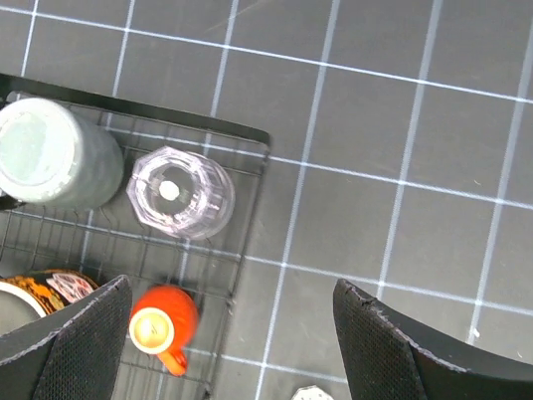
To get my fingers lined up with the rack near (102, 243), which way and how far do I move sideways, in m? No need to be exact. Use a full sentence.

In the left-right direction, the rack near (102, 243) is displaced from the claw by 0.14 m left.

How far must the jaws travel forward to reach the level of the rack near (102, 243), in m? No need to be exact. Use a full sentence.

The along-axis distance from the fingertips to the rack near (102, 243) works out to 0.18 m.

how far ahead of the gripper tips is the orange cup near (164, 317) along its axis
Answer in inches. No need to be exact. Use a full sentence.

The axial distance from the jaws to the orange cup near (164, 317) is 3 in.

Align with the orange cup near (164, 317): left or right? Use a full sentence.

In the photo, the orange cup near (164, 317) is found to the left of the gripper.

